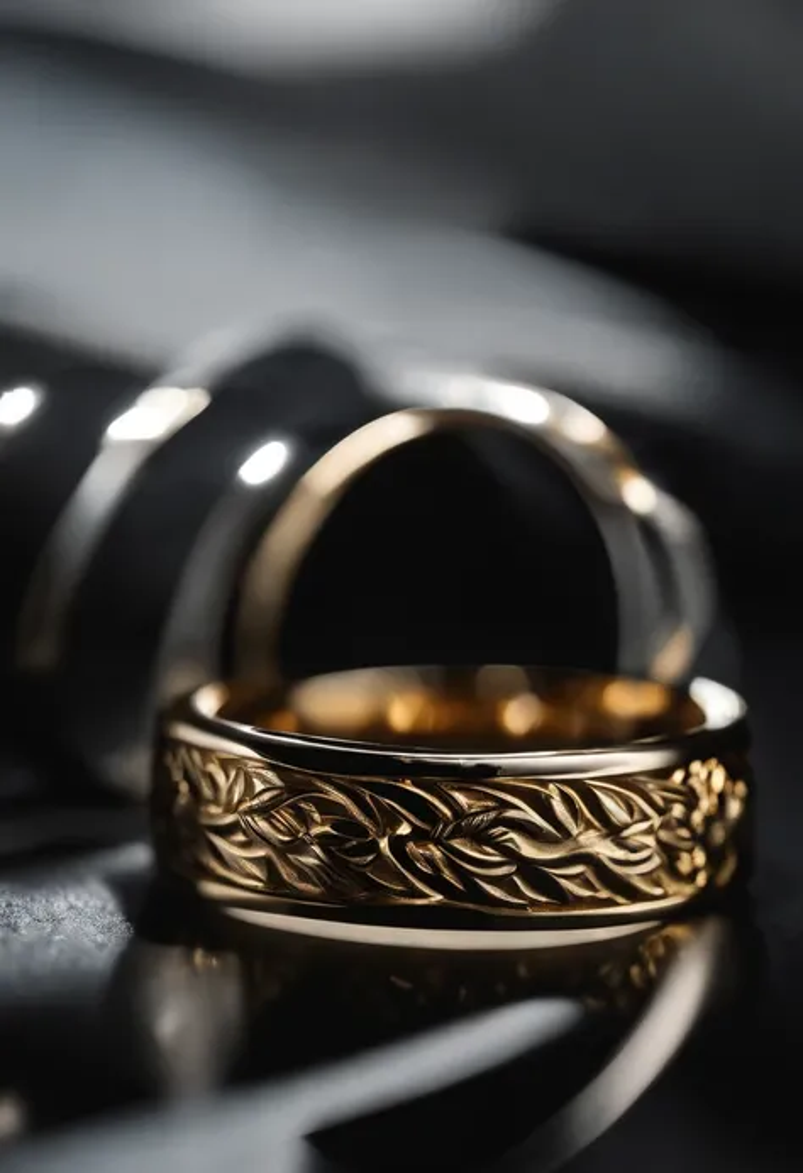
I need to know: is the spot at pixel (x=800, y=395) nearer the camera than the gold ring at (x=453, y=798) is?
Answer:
No.
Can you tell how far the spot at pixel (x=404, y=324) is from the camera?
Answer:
The depth is 12.3 centimeters.
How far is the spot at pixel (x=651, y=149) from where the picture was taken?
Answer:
It's about 12.5 centimeters away.
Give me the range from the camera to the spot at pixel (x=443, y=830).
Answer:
8.8 centimeters, roughly.
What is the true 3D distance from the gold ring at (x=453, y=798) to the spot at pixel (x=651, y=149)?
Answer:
It comes to 4.8 centimeters.
